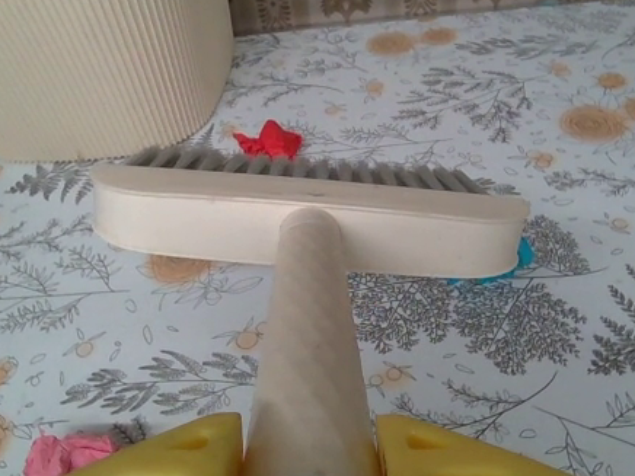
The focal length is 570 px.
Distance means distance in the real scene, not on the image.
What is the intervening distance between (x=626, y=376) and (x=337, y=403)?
0.219 meters

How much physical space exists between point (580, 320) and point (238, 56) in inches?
14.09

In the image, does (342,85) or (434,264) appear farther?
(342,85)

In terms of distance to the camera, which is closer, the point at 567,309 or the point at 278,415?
the point at 278,415

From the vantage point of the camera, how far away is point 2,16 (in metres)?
0.324

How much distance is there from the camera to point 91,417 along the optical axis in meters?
0.276

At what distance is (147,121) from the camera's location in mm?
395

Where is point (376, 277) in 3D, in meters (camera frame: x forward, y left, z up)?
(0.316, -0.032, -0.022)

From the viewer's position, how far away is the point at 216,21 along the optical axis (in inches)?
17.11

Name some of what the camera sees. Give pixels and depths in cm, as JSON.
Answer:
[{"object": "brush", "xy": [312, 214], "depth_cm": 18.1}]

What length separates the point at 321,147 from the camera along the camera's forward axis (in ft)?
1.309

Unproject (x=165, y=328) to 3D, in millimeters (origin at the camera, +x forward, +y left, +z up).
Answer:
(308, 83, -49)

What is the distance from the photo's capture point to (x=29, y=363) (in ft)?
0.990

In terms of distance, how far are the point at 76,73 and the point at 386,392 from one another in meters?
0.274

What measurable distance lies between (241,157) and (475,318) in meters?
0.148

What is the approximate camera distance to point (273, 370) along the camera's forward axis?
4.13 inches

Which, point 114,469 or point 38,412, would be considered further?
point 38,412

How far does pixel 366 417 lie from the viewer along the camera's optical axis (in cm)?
9.7
